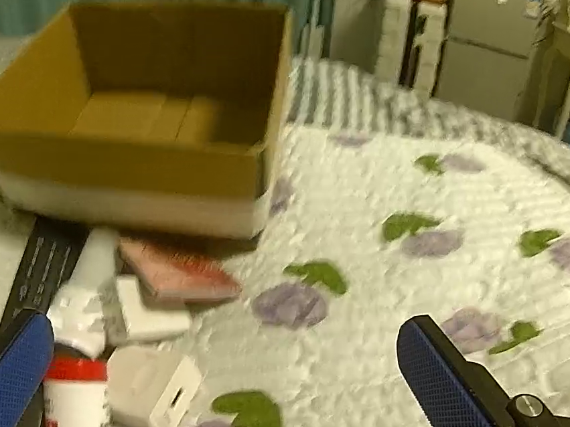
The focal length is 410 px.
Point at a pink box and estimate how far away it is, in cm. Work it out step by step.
Location: (184, 270)
Opposite edges: (126, 263), (238, 295)
Apparent size = √((238 - 126)² + (295 - 263)²) = 116 px
True size ≈ 7.5 cm
Depth = focal length · true size / apparent size = 410 · 7.5 / 116 = 26.5 cm
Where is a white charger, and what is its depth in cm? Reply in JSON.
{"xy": [154, 391], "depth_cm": 20.4}
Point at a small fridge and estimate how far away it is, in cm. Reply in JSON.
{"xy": [489, 46], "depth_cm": 137.6}
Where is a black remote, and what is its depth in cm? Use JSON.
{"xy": [43, 274], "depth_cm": 27.3}
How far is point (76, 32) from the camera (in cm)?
36.8
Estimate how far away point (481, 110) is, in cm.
153.9
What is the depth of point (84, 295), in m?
0.242
